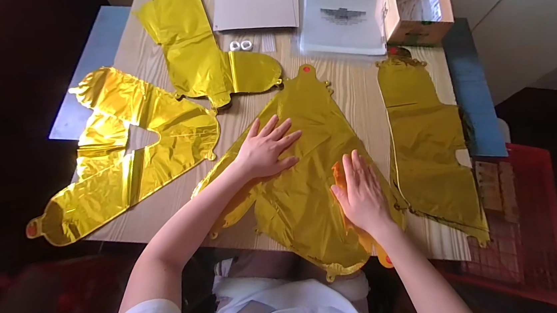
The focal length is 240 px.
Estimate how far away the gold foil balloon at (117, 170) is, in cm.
49.4
